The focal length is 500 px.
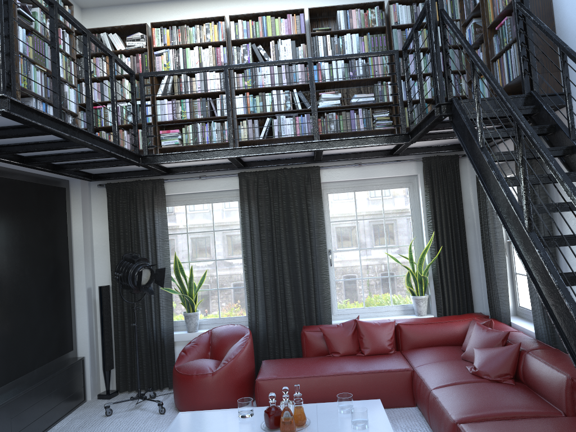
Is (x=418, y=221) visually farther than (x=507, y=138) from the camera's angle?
Yes

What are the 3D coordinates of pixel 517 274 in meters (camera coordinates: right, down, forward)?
(2.36, 0.80, 5.11)

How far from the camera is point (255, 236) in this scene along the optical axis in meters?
5.62

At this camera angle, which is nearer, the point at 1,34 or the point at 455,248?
the point at 1,34

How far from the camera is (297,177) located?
223 inches

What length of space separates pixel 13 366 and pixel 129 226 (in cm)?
187

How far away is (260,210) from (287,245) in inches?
19.6

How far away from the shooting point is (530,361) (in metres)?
3.76

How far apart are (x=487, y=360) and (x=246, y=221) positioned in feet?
9.36

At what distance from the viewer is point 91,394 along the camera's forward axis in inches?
216

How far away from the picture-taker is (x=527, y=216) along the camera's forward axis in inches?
99.8

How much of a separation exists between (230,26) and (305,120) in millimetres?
1363

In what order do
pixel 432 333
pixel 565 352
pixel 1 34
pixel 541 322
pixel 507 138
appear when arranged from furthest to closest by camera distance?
pixel 432 333 > pixel 541 322 > pixel 565 352 > pixel 507 138 > pixel 1 34

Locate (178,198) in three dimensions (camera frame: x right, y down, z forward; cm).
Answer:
(-130, 3, 594)

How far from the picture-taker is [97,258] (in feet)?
19.0

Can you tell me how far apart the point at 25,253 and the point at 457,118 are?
3945 millimetres

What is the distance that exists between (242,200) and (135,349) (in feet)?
6.72

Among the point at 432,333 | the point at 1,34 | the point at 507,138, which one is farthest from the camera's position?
the point at 432,333

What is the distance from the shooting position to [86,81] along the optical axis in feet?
12.6

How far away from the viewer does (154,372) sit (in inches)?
219

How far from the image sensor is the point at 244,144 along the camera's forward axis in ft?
18.7

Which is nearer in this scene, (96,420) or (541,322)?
(541,322)

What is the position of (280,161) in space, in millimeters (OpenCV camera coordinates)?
(-87, -395, 5736)
